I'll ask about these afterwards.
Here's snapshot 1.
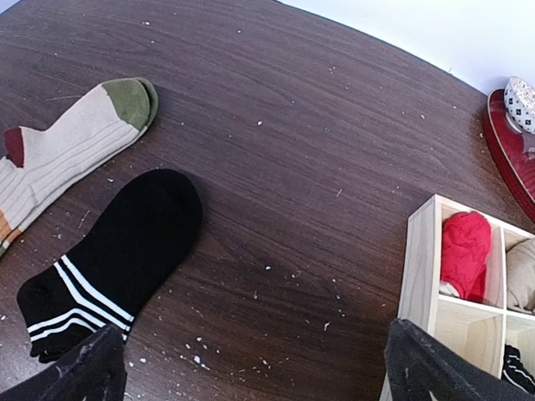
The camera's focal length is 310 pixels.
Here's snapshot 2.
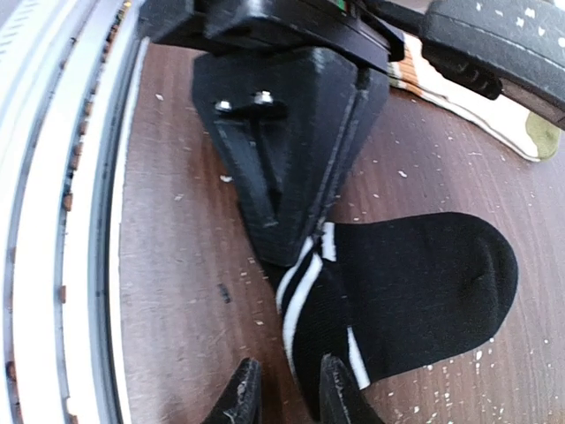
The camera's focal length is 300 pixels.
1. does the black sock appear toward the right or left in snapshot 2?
Right.
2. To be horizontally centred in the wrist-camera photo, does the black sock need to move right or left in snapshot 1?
Right.
